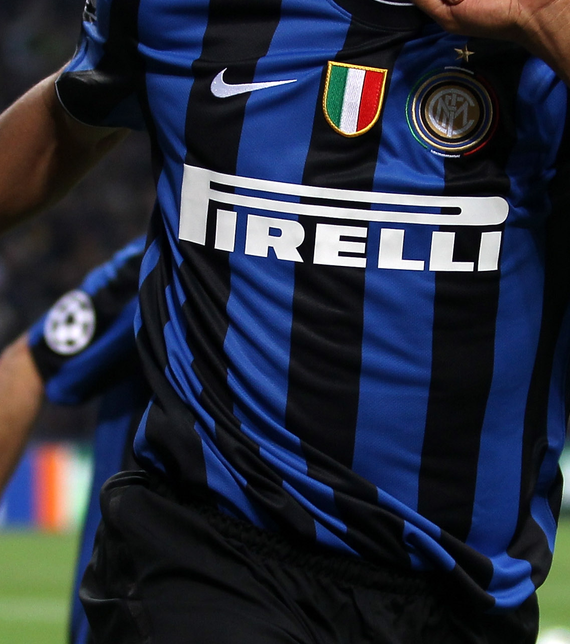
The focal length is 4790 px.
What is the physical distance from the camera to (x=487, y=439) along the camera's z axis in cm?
642

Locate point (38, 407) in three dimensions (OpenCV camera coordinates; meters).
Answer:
(-0.48, 0.17, 9.39)

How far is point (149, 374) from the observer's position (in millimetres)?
6723

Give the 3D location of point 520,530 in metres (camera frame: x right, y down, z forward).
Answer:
(0.32, 0.28, 6.55)

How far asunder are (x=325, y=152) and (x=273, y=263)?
0.17m

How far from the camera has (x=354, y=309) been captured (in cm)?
630

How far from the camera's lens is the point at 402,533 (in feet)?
20.5

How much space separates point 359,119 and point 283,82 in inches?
6.6

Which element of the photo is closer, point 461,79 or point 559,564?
point 461,79

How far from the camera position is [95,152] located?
7.27 m

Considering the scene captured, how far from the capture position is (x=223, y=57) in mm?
6543

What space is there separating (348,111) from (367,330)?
11.5 inches

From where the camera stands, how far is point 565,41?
5.83 metres

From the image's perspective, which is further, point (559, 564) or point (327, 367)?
point (559, 564)

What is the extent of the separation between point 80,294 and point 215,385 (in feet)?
10.4

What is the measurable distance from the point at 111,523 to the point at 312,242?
547mm

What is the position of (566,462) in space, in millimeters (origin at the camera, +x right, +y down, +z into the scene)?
(2824, 1407, 48063)

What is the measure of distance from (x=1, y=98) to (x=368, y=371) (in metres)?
49.4

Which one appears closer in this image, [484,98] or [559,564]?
[484,98]

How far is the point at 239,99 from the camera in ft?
21.3

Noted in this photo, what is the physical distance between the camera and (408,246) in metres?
6.27
